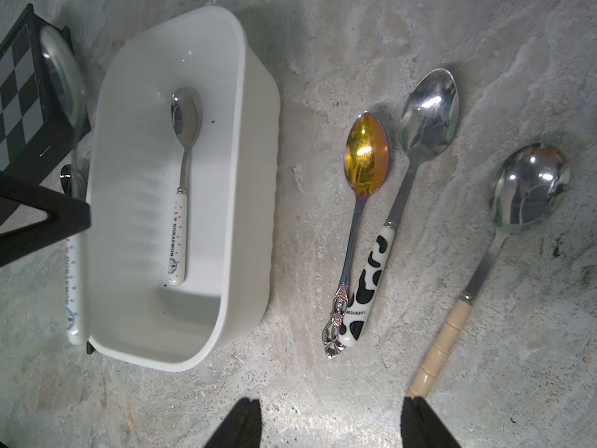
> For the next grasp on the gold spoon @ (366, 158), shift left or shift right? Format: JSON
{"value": "right"}
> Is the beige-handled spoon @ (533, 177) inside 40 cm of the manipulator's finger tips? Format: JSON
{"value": true}
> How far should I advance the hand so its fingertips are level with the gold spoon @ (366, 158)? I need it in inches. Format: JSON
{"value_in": 5.7}
